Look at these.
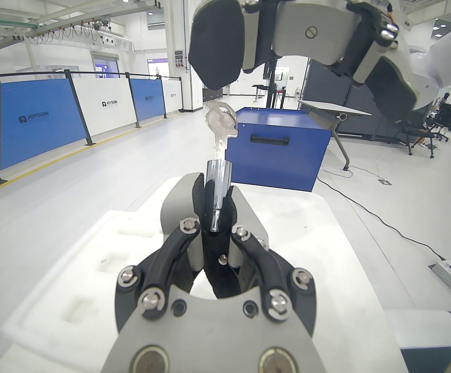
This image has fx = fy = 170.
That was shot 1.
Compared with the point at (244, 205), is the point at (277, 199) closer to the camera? no
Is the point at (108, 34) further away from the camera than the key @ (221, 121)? yes
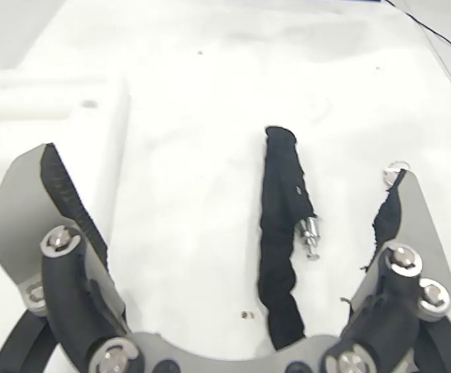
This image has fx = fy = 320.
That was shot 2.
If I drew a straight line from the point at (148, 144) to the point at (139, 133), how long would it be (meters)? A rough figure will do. about 0.02 meters
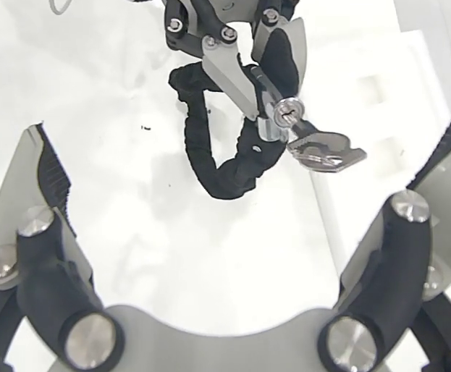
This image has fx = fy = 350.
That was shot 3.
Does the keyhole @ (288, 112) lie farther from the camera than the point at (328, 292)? no
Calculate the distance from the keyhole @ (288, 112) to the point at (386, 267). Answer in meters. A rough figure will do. about 0.11 meters
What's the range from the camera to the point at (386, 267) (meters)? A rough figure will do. about 0.07 meters
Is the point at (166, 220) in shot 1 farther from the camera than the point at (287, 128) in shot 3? no
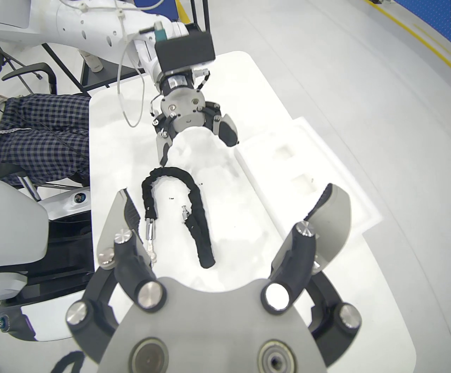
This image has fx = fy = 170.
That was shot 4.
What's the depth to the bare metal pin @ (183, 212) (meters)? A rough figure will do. about 0.39 meters
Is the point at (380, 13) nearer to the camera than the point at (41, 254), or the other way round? the point at (41, 254)
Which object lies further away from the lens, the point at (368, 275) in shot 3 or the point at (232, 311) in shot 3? the point at (232, 311) in shot 3
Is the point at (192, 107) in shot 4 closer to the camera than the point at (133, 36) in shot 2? yes
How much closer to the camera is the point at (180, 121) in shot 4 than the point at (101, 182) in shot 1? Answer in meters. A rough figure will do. 1.59 meters
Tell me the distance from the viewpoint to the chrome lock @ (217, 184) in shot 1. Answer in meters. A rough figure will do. about 0.11 meters
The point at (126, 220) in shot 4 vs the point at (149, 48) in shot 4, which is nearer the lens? the point at (126, 220) in shot 4
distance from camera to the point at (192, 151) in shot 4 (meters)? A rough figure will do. about 0.47 meters
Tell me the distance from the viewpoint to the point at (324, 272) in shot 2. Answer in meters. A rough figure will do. about 0.27 meters
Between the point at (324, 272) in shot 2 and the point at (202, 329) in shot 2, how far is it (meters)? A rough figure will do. about 0.11 meters
